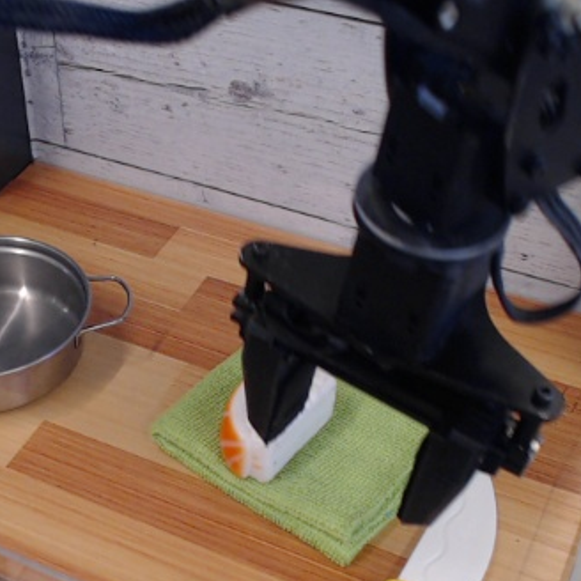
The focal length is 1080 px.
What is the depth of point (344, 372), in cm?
33.1
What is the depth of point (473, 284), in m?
0.310
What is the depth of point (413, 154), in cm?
26.2
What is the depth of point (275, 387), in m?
0.340
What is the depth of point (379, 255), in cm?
28.6
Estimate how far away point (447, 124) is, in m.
0.248
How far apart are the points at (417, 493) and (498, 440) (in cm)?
3.3
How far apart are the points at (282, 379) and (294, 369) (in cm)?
1.1
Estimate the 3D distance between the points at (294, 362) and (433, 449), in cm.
5.4
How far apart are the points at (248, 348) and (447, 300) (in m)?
0.071
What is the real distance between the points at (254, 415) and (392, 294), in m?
0.081
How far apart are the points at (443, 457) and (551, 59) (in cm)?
12.5
